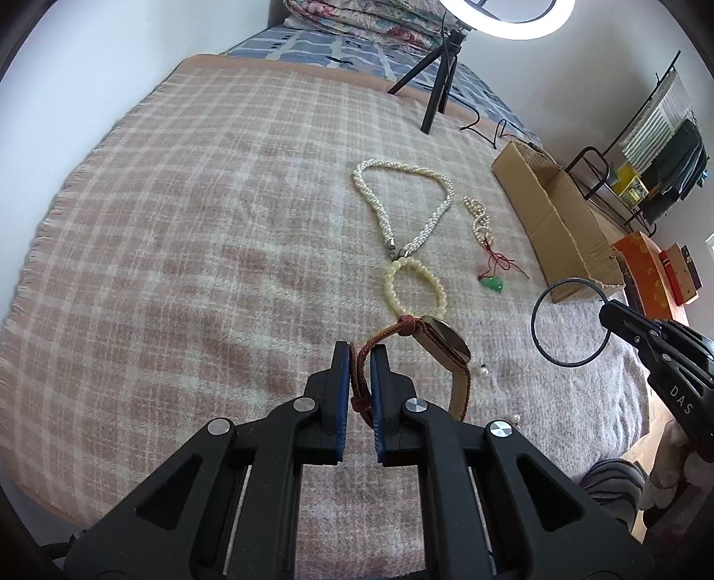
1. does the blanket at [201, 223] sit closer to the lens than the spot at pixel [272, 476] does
nope
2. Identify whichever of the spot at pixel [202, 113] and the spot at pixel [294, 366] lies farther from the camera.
the spot at pixel [202, 113]
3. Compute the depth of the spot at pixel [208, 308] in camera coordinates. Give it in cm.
17.5 cm
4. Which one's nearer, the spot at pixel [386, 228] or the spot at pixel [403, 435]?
the spot at pixel [403, 435]
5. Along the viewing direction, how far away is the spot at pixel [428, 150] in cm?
35.9 cm
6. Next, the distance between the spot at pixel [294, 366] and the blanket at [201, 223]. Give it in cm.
14.1 cm
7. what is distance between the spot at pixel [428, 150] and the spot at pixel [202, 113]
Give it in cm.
32.4 cm
